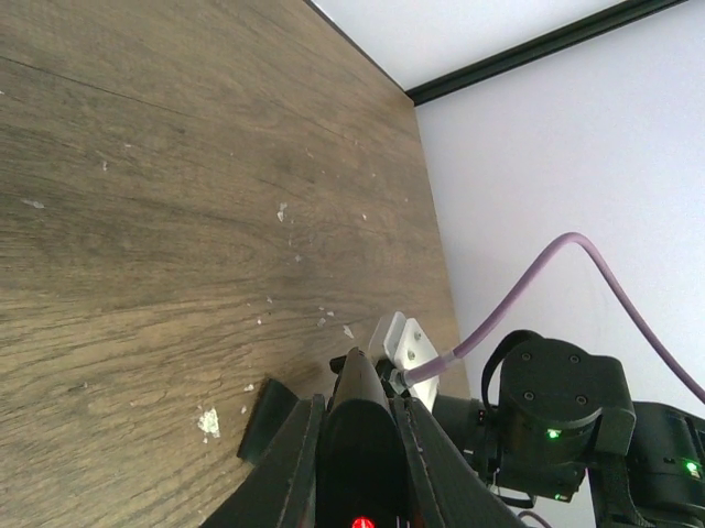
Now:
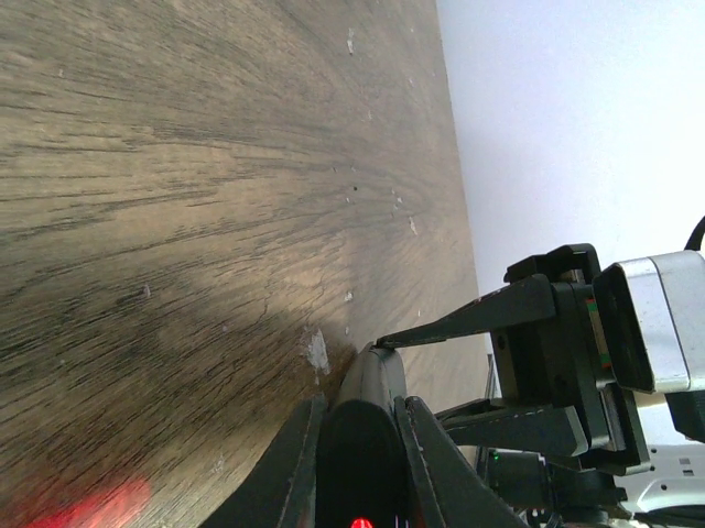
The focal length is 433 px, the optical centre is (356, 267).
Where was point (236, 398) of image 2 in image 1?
[133, 442]
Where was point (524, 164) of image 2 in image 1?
[505, 266]
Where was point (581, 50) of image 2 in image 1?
[545, 170]
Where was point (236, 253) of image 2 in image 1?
[147, 364]
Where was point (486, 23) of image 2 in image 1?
[465, 151]
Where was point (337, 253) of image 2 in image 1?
[241, 359]
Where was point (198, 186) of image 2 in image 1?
[125, 331]
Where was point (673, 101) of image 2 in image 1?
[631, 211]
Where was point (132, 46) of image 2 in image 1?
[96, 273]
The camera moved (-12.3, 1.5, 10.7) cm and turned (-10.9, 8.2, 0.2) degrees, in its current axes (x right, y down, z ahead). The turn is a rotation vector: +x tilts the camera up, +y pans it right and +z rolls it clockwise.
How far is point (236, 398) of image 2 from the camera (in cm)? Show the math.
In image 1: (133, 442)
Lens distortion: small
Corrected for the turn = (133, 442) rotated by (10.9, -8.2, -0.2) degrees = (65, 364)
Shift in x = 65 - 236 = -171 px
Pixels from centre = 65 - 356 = -291 px
Depth = (focal length * move right - pixels from centre * move ahead) / shift = (433 * (-12.3) - (-291) * 10.7) / (-171) = (-5325.9 - (-3113.7)) / (-171) = -2212.2 / (-171) = 12.9 cm
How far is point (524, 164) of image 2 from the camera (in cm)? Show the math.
In image 1: (505, 266)
Lens distortion: small
Corrected for the turn = (505, 266) rotated by (10.9, -8.2, -0.2) degrees = (440, 184)
Shift in x = 440 - 524 = -84 px
Pixels from centre = 440 - 356 = 84 px
Depth = (focal length * move right - pixels from centre * move ahead) / shift = (433 * (-12.3) - 84 * 10.7) / (-84) = (-5325.9 - 898.8) / (-84) = -6224.7 / (-84) = 74.1 cm
